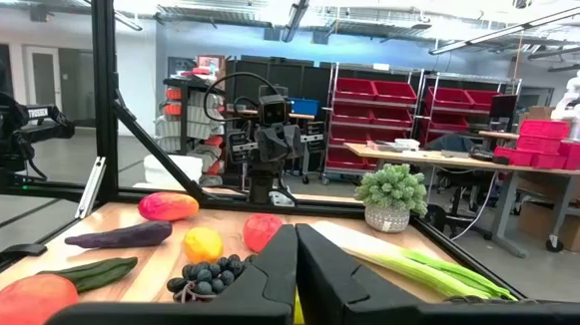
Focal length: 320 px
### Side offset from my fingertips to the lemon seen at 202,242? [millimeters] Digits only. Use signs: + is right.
-100

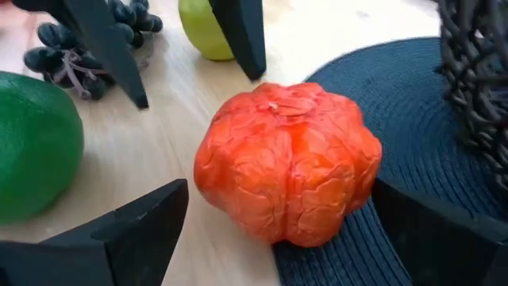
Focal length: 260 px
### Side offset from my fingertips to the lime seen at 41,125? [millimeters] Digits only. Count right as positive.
-111

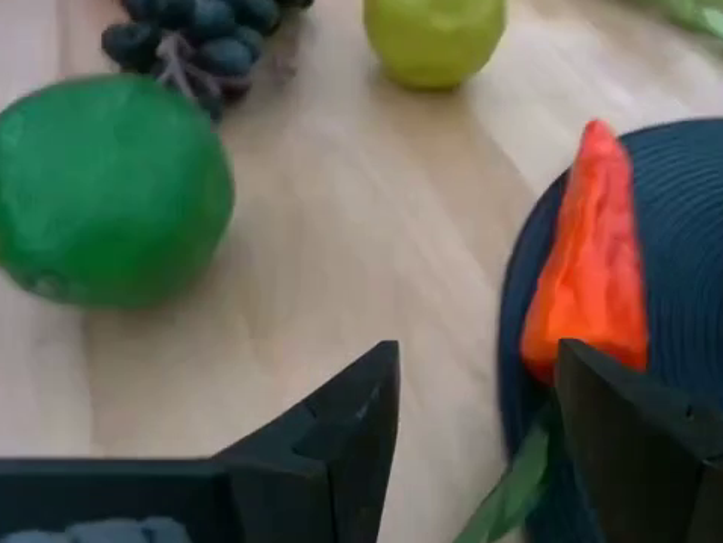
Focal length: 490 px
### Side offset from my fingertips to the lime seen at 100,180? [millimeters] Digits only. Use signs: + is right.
-99

